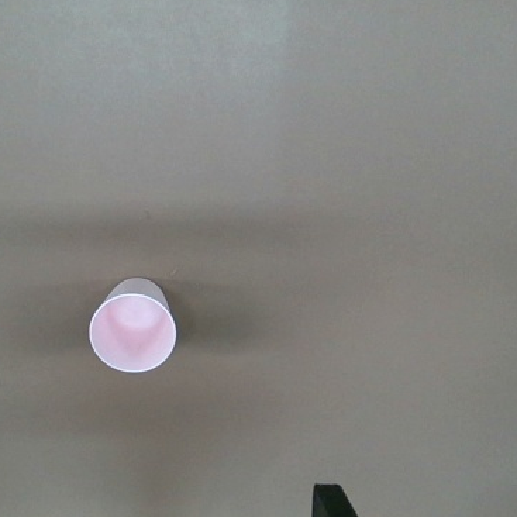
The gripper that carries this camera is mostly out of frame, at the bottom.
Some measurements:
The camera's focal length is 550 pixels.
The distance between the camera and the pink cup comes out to 55.6 centimeters.
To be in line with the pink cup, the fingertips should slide 4.7 centimeters left.
